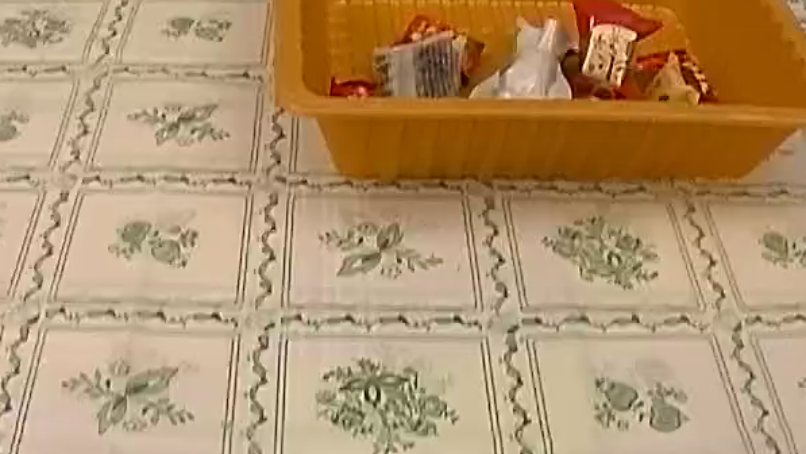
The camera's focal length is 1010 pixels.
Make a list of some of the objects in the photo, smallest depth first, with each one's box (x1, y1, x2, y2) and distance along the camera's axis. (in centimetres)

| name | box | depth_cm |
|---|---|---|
| white plastic packet | [470, 19, 572, 100] | 50.7 |
| red snack packet | [624, 47, 714, 104] | 51.8 |

